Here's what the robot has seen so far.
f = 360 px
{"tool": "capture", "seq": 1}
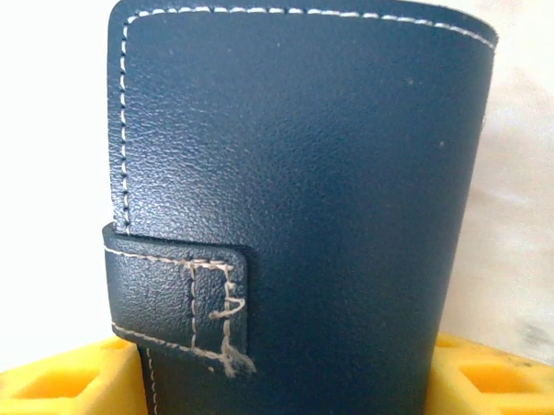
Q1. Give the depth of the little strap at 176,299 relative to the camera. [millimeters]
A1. Its depth is about 67 millimetres.

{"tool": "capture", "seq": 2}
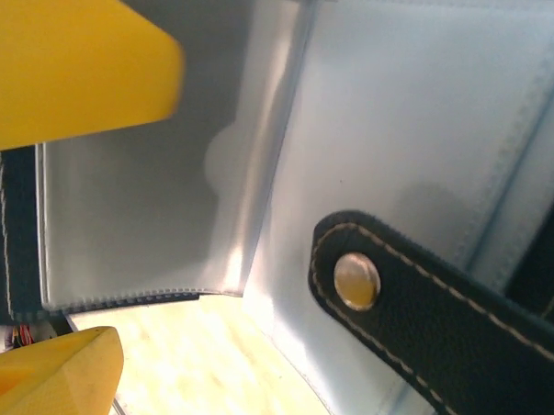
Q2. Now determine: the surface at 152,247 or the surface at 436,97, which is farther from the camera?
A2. The surface at 152,247, it's more distant.

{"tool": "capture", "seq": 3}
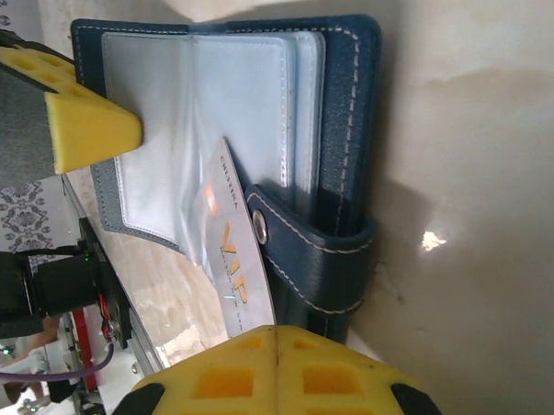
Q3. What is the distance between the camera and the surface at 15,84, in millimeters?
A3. The depth is 139 millimetres.

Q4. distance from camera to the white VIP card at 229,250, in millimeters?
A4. That's 122 millimetres.

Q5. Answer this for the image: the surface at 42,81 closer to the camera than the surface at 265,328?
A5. No

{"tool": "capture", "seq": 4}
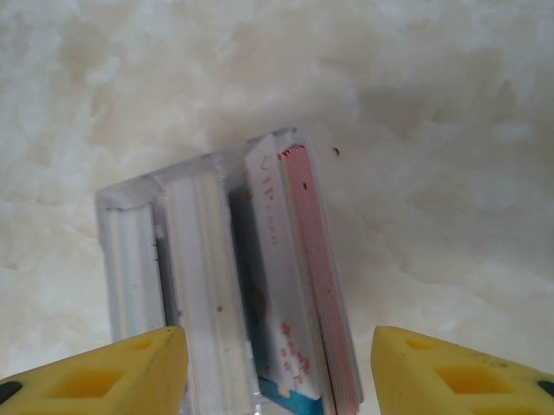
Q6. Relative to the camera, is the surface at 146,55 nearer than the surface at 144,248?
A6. No

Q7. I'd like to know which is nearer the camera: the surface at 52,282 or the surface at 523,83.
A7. That would be the surface at 523,83.

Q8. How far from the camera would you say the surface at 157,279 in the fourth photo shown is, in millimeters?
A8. It's roughly 135 millimetres from the lens.

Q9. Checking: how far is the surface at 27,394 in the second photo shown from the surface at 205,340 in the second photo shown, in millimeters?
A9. Somewhere around 103 millimetres.

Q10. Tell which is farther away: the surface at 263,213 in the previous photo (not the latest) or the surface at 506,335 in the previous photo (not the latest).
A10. The surface at 263,213 in the previous photo (not the latest) is deeper.

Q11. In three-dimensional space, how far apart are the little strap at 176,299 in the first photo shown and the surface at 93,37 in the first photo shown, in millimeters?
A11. It's about 157 millimetres.

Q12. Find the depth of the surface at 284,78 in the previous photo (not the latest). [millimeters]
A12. It's about 85 millimetres away.

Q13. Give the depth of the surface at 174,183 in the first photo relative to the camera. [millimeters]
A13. Looks like 63 millimetres.

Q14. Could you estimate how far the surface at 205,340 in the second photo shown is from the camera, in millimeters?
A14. I'd estimate 160 millimetres.

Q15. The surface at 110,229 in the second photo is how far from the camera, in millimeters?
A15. Its depth is about 87 millimetres.

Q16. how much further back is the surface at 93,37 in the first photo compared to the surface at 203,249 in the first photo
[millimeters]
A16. By about 106 millimetres.

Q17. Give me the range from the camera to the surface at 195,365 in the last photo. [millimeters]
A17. Approximately 122 millimetres.

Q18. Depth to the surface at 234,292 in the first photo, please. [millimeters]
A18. It's about 64 millimetres away.

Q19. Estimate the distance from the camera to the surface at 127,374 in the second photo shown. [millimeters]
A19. Depth: 219 millimetres.

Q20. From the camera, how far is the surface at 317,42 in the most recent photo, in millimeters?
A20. The camera is 203 millimetres from the surface at 317,42 in the most recent photo.

